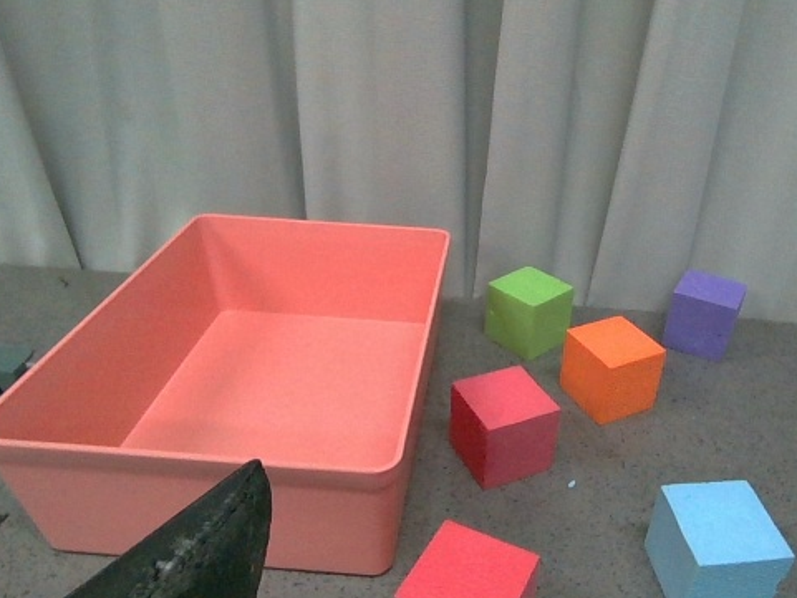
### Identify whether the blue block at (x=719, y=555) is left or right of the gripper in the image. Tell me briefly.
Compared with the jaws, the blue block at (x=719, y=555) is off to the right.

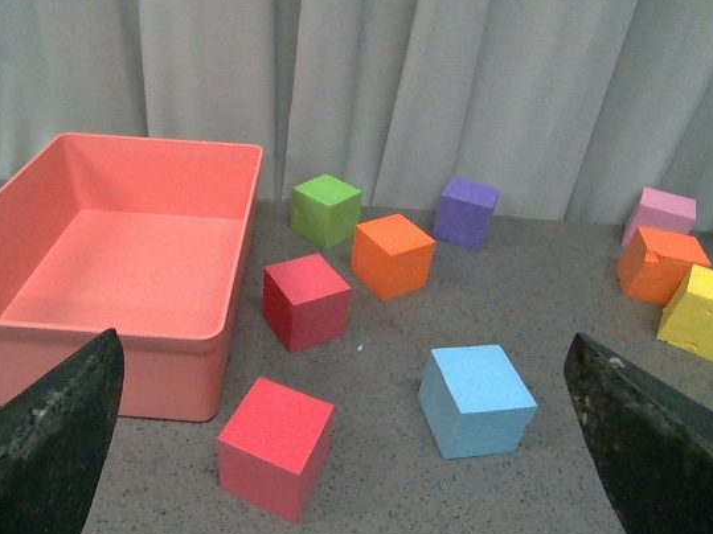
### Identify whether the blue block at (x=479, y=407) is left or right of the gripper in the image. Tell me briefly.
Compared with the jaws, the blue block at (x=479, y=407) is off to the right.

